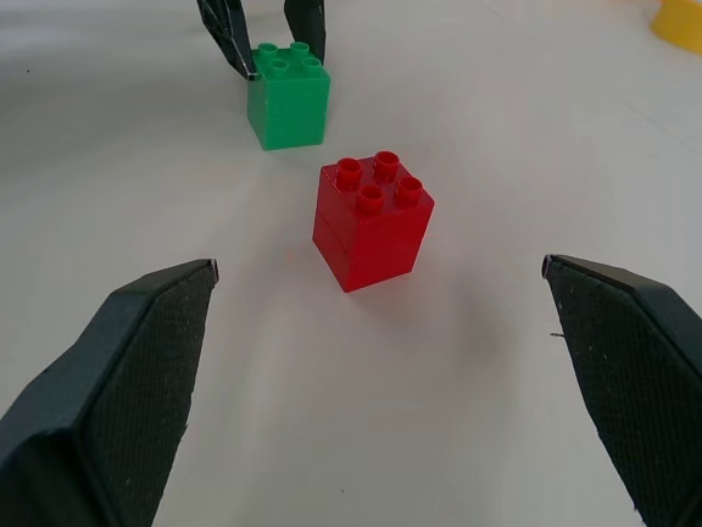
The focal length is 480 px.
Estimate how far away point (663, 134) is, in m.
0.310
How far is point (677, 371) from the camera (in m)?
0.064
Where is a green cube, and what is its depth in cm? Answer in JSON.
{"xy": [288, 96], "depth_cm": 21.8}
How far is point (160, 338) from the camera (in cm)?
7.4
